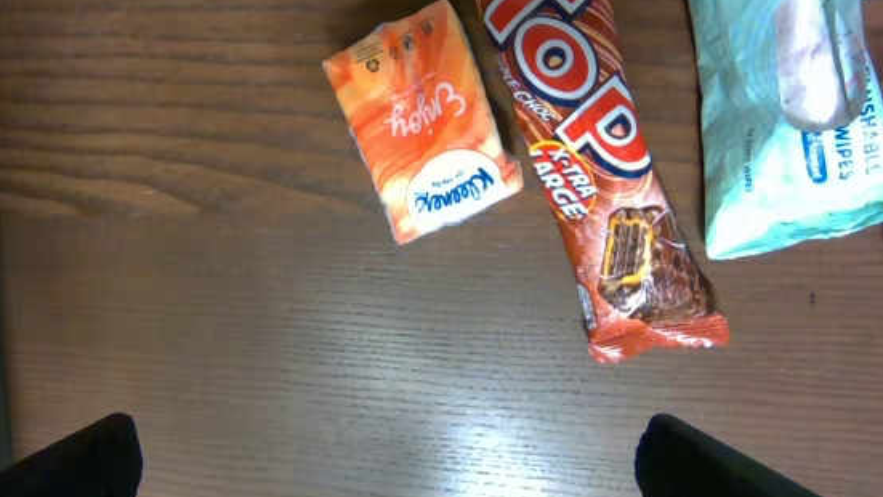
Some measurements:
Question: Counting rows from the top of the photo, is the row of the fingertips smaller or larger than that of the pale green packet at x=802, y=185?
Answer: The row number is larger for the fingertips.

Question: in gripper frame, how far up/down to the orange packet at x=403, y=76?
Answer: It's 4.9 centimeters up.

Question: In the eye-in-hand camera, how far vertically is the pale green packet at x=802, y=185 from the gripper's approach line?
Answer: The pale green packet at x=802, y=185 is 2.1 centimeters up.

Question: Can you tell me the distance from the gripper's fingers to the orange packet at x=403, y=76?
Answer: 13.2 centimeters, roughly.

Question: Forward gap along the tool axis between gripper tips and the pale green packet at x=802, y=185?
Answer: About 8.8 centimeters along the axis.

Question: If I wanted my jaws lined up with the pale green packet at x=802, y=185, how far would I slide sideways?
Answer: Estimate: 13.4 centimeters right.

